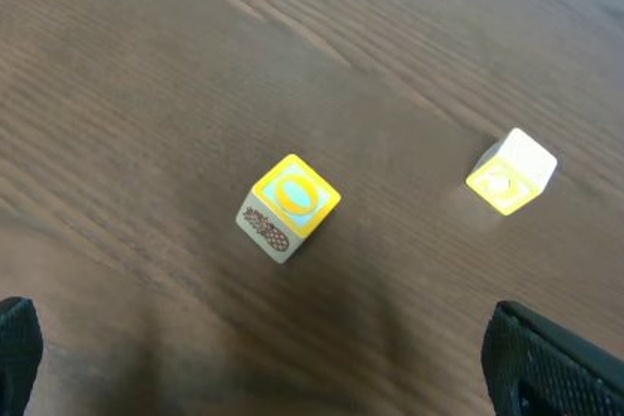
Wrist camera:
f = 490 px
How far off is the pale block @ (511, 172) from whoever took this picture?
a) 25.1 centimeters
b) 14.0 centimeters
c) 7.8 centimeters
a
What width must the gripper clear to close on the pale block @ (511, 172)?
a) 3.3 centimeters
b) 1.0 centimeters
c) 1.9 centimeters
a
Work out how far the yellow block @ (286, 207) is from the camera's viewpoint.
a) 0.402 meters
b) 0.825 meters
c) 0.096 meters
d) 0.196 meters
d
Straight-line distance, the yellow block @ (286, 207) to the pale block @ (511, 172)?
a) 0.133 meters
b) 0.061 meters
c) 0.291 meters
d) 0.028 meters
a
